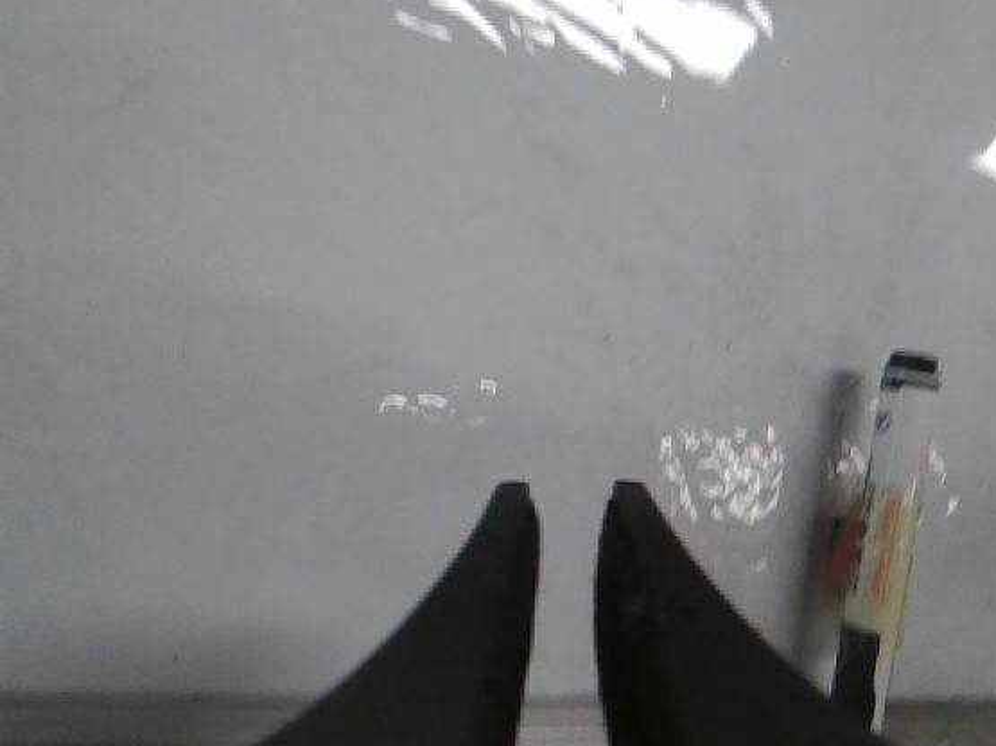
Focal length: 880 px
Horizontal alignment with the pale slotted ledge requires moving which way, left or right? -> For alignment with the pale slotted ledge, the direction of travel is left.
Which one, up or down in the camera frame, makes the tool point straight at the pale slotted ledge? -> In the camera picture, the vertical way to aim at the pale slotted ledge is down.
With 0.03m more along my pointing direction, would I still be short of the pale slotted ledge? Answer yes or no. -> Yes
